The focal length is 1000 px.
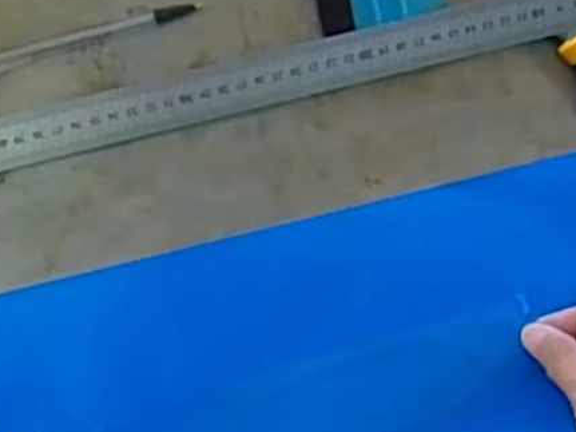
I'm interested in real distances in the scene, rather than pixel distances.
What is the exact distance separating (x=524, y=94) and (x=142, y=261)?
23.1cm

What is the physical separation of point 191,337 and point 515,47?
24.1cm

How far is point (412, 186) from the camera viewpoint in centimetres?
55.1

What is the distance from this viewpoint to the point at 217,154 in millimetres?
539

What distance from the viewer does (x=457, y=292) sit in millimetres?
554

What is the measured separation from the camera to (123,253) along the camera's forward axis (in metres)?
0.536

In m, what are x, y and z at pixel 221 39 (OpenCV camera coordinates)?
(-0.036, -0.096, 0.539)

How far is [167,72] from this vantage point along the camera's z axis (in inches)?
21.10

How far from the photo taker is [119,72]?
53.4 centimetres

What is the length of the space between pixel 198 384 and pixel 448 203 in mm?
169

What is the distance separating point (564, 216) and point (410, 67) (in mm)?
120

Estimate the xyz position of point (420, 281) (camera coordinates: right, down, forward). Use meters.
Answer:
(0.073, 0.036, 0.553)

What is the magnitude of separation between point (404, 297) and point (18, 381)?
0.695ft

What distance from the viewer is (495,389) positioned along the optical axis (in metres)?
0.552

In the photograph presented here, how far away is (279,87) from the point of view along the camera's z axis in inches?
21.16

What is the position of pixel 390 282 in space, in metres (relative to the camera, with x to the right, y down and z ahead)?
(0.057, 0.037, 0.553)

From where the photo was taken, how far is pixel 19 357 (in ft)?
1.735

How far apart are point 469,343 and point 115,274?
0.648 ft
